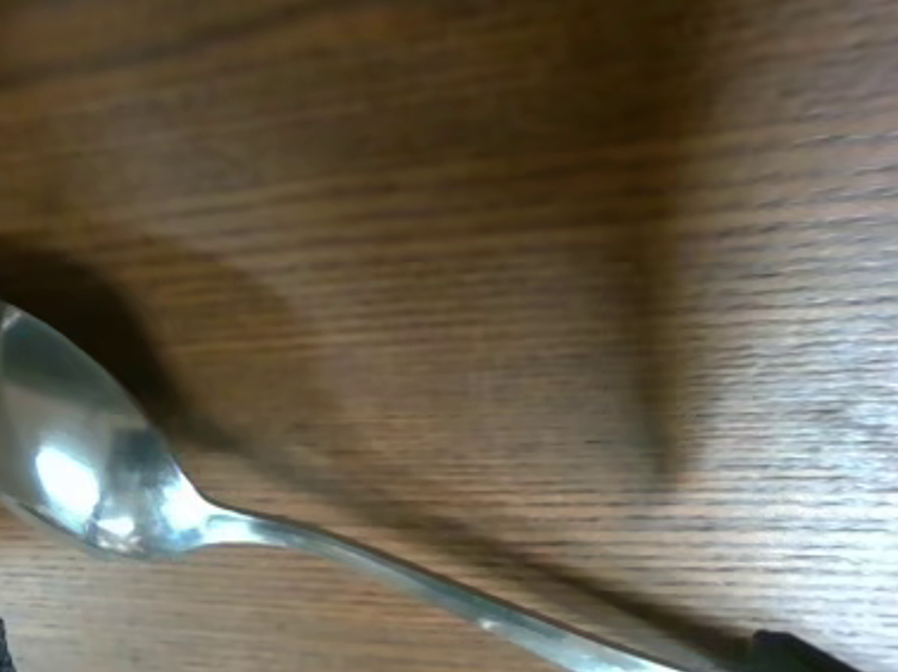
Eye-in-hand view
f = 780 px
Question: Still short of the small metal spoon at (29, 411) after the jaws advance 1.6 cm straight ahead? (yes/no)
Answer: Yes.

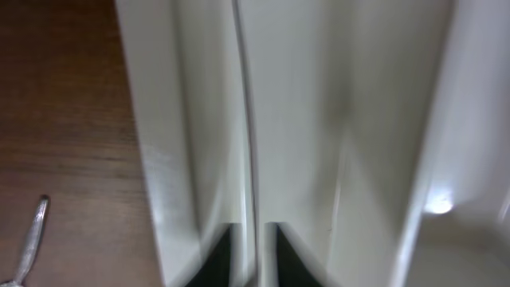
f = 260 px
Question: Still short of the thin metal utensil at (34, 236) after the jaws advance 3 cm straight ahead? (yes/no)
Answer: Yes.

